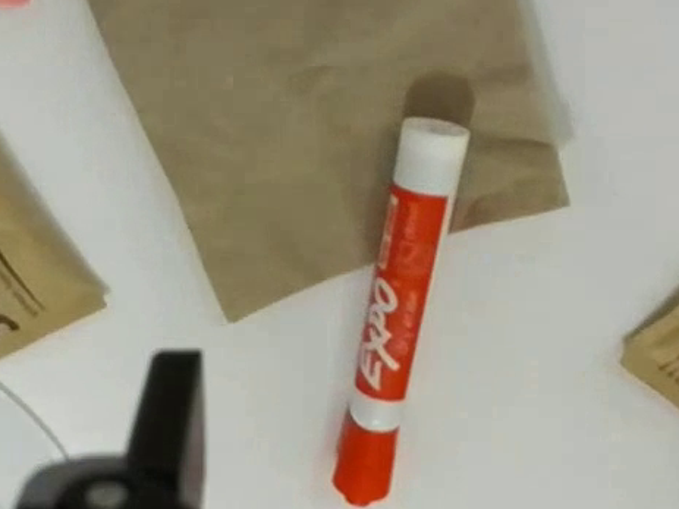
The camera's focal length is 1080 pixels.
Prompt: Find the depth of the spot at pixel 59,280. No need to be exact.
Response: about 30 centimeters

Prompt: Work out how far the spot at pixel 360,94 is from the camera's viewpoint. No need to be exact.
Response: about 29 centimeters

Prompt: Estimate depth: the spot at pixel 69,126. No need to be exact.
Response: about 29 centimeters

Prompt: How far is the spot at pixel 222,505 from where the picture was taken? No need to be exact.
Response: about 34 centimeters

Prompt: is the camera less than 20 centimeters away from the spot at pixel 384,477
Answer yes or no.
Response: no

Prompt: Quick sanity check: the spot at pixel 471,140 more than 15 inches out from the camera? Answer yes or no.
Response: no

